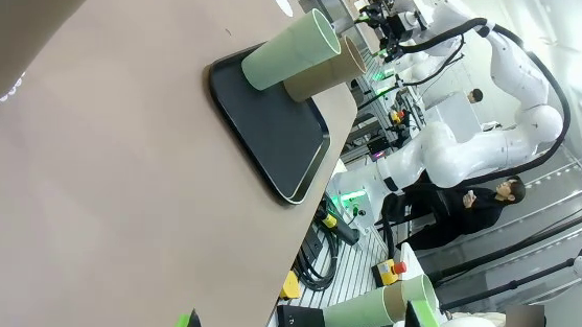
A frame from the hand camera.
- Say the depth of the tan cup at (346, 66).
- 700 mm.
- How long is the mint cup at (308, 42) at its longest point?
- 171 mm.
